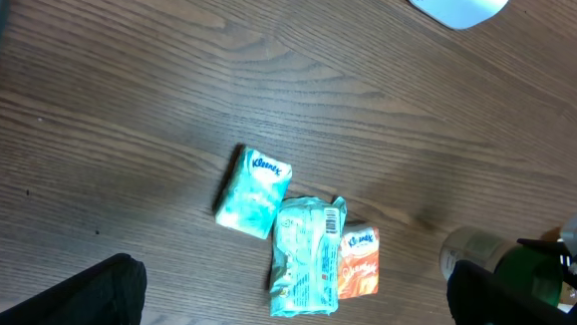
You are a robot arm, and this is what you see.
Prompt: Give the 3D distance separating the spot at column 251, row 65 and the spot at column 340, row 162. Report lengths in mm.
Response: Approx. 138 mm.

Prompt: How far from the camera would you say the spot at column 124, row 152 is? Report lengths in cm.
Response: Approx. 28.5 cm.

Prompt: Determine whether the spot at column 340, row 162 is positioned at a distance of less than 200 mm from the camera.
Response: No.

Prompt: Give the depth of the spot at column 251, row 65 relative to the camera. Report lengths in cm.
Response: Approx. 31.1 cm.

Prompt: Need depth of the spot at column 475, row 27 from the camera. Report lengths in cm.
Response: Approx. 39.1 cm.

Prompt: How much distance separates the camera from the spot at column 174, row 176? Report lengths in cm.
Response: Approx. 30.1 cm.

